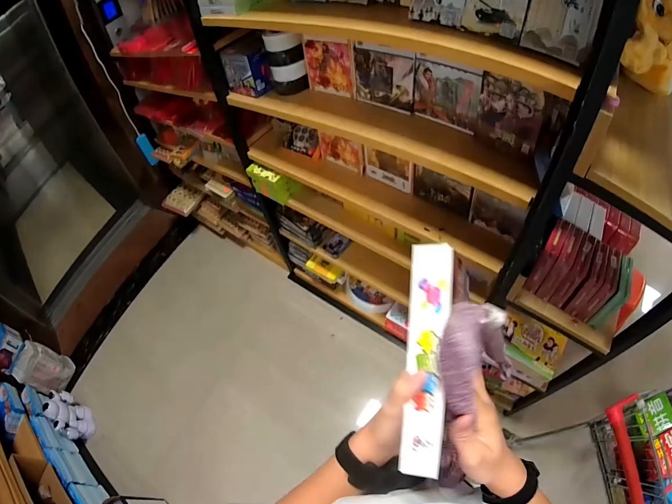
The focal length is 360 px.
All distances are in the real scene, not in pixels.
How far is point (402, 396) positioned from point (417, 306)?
0.256 feet

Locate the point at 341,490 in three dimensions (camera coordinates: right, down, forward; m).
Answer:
(-0.001, 0.239, 0.305)

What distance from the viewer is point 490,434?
26.4 centimetres

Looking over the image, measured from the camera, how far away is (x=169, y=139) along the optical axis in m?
1.520

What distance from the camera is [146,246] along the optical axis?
197.8cm

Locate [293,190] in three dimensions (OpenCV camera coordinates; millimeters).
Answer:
(-144, -205, 1184)

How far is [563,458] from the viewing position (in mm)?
1039

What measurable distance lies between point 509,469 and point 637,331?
433 millimetres

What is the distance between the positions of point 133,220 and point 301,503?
2.302 m

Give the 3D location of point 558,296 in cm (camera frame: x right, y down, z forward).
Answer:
(43.7, 7.8, 60.4)

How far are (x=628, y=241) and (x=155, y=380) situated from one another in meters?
1.801

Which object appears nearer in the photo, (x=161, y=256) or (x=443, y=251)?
(x=443, y=251)

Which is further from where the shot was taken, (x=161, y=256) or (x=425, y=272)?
(x=161, y=256)

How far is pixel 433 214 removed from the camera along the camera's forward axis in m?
0.883

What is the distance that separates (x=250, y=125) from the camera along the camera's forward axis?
114.6 centimetres

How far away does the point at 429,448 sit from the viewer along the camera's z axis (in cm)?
25.6

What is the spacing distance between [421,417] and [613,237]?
0.672 meters

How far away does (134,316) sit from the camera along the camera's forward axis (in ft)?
5.428

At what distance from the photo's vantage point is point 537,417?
1223 millimetres

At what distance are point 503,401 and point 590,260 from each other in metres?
0.883
